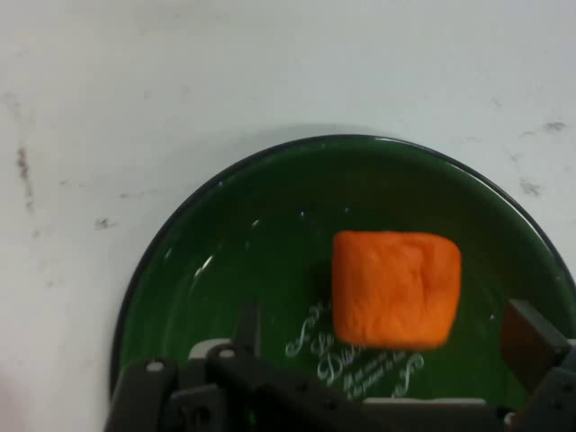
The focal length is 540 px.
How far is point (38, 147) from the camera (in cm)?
32.3
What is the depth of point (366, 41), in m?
0.338
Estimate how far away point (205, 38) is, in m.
0.341
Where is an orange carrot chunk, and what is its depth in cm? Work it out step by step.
Location: (396, 288)
Edge pixels: (331, 290), (460, 290)
Size in the image = 460 − 331 = 129 px
Actual size ≈ 5.9 cm
Distance = focal length × actual size / size in the image = 540 × 5.9 / 129 = 24.7 cm
